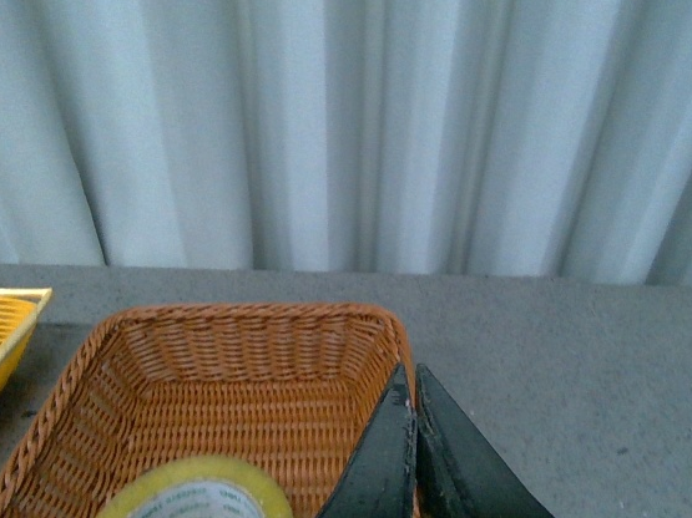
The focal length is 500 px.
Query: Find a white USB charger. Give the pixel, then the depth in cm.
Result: I don't see any white USB charger in this image.
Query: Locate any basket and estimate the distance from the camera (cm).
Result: (226, 359), 40.9cm
